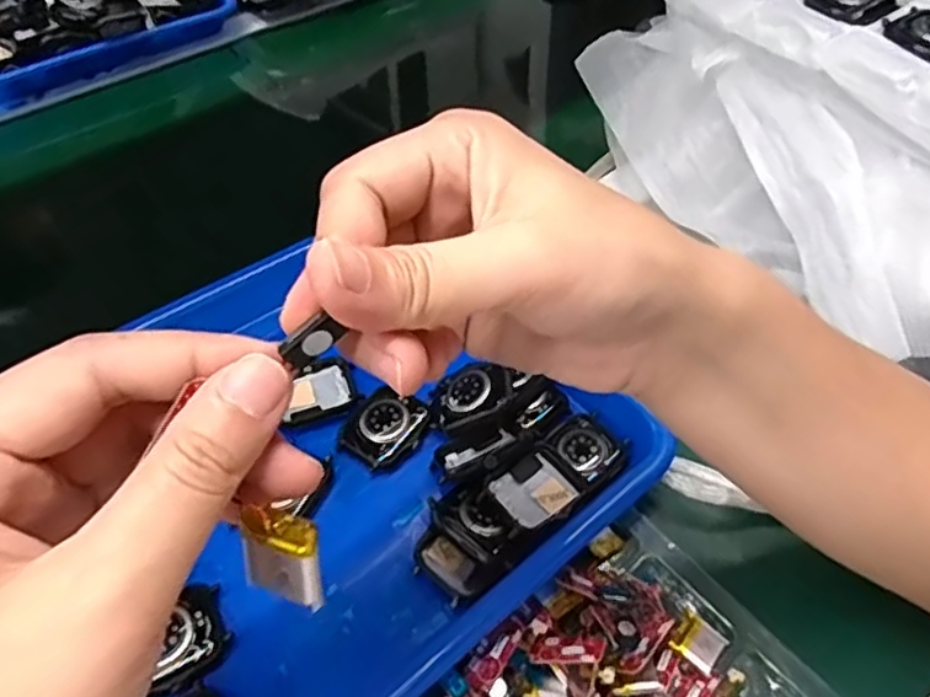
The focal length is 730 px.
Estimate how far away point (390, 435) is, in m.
0.356
